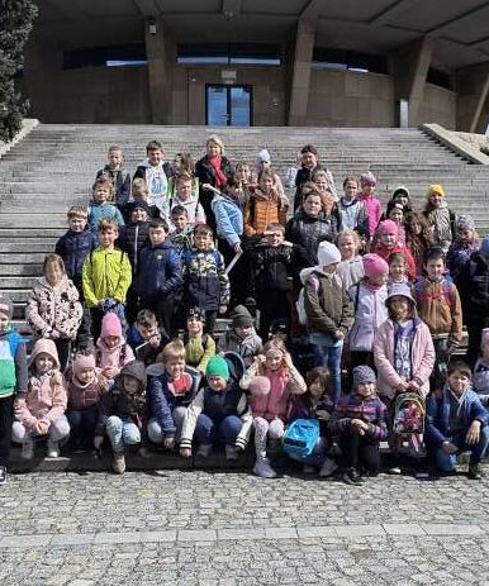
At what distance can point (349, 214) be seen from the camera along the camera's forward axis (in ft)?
31.0

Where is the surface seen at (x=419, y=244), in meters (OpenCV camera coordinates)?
(1.97, -0.54, 8.88)

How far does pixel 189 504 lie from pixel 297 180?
573 cm

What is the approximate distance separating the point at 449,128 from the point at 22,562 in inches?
1270

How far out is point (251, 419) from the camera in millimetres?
6895

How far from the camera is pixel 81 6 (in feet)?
91.6

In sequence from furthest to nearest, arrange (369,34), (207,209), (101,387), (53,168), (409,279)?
1. (369,34)
2. (53,168)
3. (207,209)
4. (409,279)
5. (101,387)

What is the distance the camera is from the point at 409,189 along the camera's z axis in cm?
1450

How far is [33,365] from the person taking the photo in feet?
23.0

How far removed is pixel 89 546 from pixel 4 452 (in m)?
1.82

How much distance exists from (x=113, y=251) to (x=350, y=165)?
30.6ft

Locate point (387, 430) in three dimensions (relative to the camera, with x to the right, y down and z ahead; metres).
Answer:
(1.20, 1.16, 6.76)

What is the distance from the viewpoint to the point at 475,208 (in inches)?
525

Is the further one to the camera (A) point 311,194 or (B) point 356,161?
(B) point 356,161

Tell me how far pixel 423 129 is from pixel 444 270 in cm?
1454

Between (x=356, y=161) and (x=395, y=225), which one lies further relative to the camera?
(x=356, y=161)

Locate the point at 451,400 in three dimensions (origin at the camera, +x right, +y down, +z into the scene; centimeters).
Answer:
(176, 91, 677)

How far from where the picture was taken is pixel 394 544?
16.8 feet

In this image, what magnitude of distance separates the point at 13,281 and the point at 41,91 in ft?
73.3

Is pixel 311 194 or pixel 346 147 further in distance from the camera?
pixel 346 147

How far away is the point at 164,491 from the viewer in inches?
247

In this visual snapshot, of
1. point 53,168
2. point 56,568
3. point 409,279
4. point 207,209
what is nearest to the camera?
point 56,568

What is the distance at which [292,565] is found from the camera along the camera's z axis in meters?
4.83
